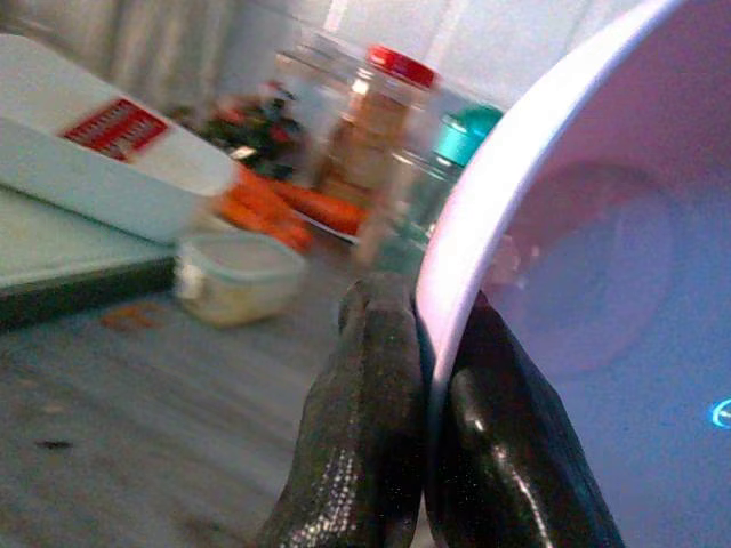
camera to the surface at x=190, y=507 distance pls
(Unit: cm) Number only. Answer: 18.6
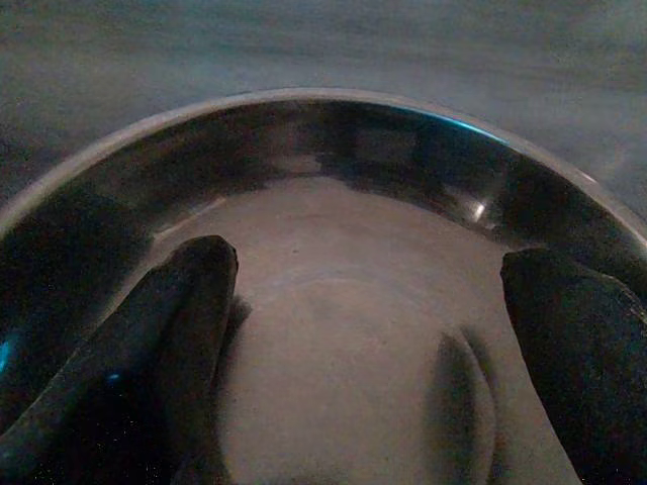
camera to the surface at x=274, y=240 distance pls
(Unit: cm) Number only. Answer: 12.7
